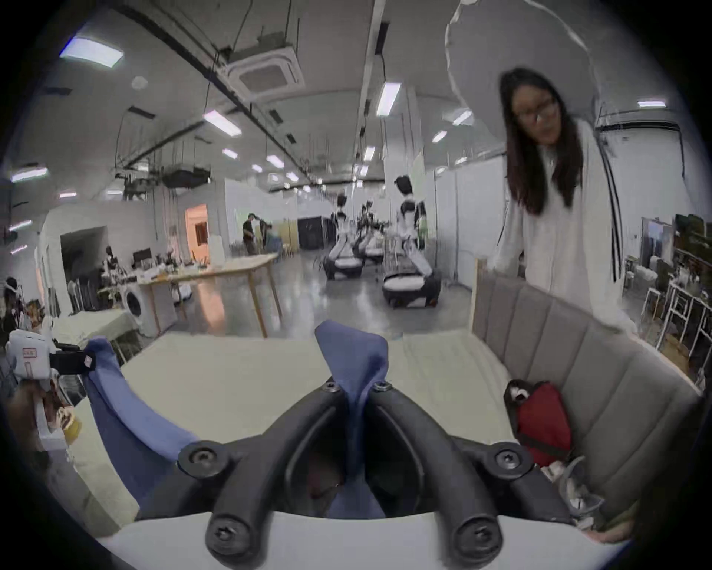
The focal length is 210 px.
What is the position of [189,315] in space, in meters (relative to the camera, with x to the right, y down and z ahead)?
(-2.632, 0.485, 2.618)

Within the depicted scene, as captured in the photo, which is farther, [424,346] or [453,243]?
[453,243]

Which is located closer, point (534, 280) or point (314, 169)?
point (534, 280)

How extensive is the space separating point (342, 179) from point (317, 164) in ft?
3.974

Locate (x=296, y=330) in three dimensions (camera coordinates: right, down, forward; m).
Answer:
(-0.645, 0.491, 2.194)

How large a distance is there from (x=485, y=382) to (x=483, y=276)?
0.486 meters

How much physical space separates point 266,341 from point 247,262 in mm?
1221

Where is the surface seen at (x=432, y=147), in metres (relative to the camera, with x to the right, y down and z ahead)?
(2.773, -5.000, 6.272)

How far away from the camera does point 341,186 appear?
7634 millimetres

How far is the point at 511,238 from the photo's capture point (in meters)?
0.628

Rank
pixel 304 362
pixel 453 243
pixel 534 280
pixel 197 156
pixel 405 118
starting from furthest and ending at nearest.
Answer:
pixel 197 156, pixel 405 118, pixel 453 243, pixel 304 362, pixel 534 280

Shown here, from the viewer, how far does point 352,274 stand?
386.0 cm

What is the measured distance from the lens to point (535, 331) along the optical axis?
1.665ft

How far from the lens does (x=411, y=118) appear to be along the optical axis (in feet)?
15.052

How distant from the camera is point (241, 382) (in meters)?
0.726

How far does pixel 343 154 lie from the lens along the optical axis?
750.6 cm

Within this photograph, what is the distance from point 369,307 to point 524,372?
2168mm

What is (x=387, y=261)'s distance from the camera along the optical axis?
16.056ft

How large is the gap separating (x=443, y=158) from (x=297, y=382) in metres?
8.416

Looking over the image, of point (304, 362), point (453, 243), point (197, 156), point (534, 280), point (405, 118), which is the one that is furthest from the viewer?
point (197, 156)

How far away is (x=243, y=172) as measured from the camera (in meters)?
6.357

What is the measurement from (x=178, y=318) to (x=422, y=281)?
3.593m
